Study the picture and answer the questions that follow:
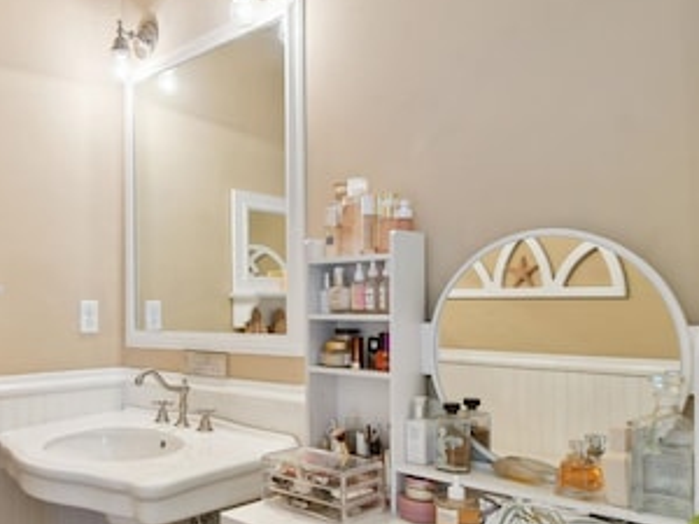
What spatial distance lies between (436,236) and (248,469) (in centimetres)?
82

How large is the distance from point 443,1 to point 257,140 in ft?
2.31

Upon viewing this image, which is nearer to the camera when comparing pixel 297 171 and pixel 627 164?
pixel 627 164

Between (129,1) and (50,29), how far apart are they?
38cm

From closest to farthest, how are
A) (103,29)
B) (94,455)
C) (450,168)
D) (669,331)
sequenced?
(669,331), (450,168), (94,455), (103,29)

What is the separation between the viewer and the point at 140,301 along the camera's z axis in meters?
2.47

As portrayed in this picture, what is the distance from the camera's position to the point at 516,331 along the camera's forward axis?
157cm

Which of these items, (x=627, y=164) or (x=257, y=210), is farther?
(x=257, y=210)

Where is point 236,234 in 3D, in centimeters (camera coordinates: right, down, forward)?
(-39, -9, 217)

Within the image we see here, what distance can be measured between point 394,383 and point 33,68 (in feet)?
5.74

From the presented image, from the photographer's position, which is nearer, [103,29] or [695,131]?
[695,131]

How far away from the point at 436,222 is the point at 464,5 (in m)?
0.53

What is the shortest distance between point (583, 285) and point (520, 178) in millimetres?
295

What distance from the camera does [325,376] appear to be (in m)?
1.80

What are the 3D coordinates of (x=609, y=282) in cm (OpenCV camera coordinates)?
(52, 5, 145)

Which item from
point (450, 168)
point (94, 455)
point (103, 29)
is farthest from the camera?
point (103, 29)

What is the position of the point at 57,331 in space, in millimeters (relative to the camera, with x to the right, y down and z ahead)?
(-1092, 260, 2294)

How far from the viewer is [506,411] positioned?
5.11 feet

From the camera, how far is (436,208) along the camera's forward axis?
1742mm

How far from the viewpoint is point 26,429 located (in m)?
2.09

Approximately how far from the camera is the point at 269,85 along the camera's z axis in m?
2.13

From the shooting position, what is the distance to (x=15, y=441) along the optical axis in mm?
1920

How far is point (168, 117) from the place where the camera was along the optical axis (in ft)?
7.97
